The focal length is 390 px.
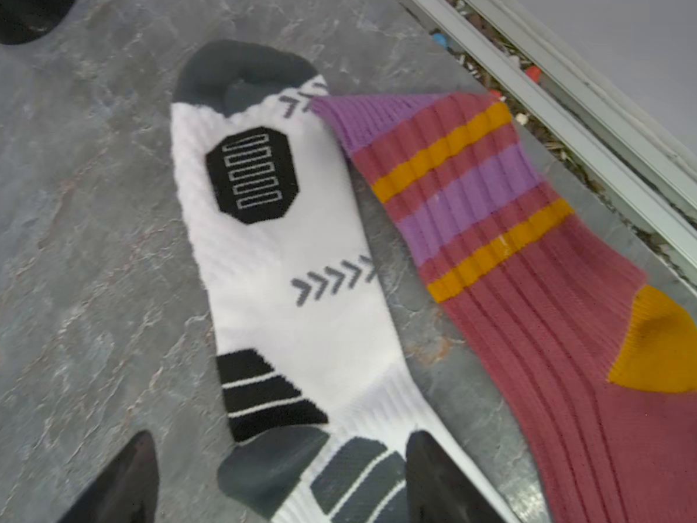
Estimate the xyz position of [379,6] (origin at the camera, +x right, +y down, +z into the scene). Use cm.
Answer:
(1.6, -13.4, 21.9)

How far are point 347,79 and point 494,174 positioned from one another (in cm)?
9.0

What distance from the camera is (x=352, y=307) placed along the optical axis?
0.642ft

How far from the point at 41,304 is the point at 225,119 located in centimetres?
15.3

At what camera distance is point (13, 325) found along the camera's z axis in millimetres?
208

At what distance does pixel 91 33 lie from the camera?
0.736 ft

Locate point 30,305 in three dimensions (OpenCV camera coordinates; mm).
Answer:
(-192, 25, 209)

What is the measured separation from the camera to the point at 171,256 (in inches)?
8.27

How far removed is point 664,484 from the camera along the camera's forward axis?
18.3 cm

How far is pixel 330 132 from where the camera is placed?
19.6 centimetres

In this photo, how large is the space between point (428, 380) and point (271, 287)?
8.5 centimetres

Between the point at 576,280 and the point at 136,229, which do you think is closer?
the point at 576,280

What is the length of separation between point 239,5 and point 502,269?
20.1cm

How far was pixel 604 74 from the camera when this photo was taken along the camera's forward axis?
0.22 meters

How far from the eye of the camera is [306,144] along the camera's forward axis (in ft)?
0.64

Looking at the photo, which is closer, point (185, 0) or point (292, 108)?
point (292, 108)

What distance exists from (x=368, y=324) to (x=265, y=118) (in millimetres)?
107

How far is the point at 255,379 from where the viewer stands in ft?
0.63

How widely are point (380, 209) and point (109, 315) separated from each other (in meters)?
0.16

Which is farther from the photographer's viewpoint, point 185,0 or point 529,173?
point 185,0

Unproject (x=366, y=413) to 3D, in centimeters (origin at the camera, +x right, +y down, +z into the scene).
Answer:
(0.6, 6.3, 18.6)
